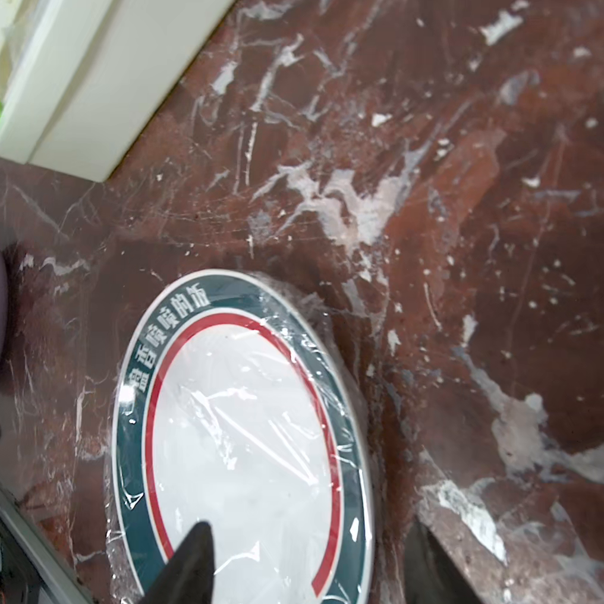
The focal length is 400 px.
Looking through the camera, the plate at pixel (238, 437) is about 0.202 metres away.
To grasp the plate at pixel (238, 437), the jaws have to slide left.
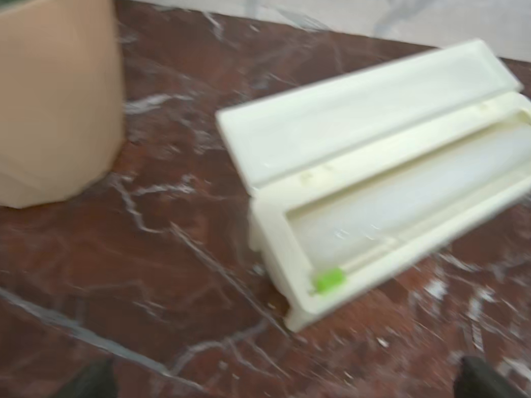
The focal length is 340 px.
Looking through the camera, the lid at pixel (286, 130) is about 0.300 metres away.
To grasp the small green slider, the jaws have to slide right.
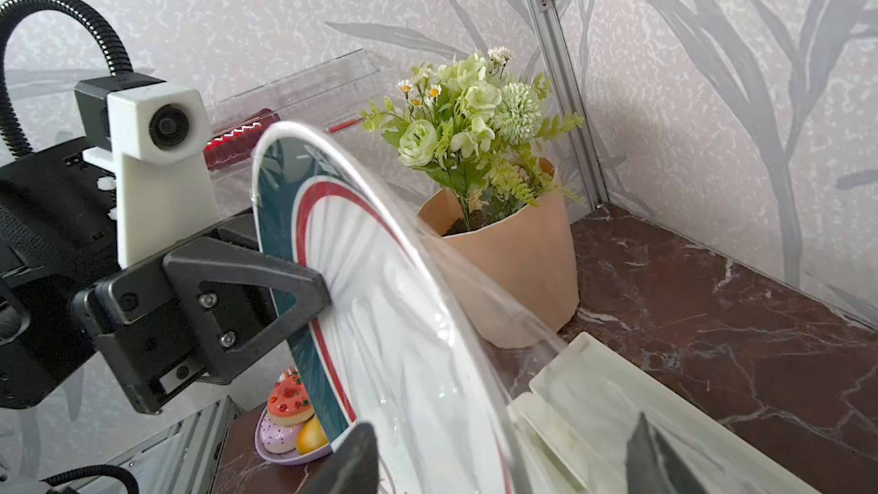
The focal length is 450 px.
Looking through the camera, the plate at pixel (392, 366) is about 0.163 metres away.
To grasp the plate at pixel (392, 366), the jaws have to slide left.
